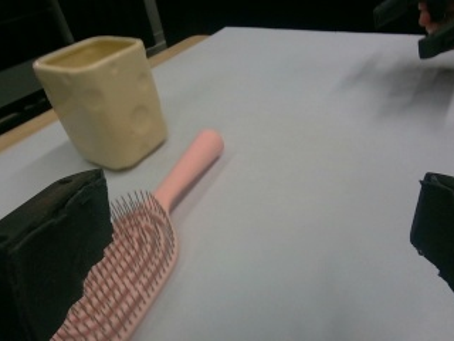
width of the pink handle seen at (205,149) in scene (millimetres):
23
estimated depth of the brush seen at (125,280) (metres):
0.213
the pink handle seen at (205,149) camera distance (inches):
11.6
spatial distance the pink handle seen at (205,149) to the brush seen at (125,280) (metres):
0.136
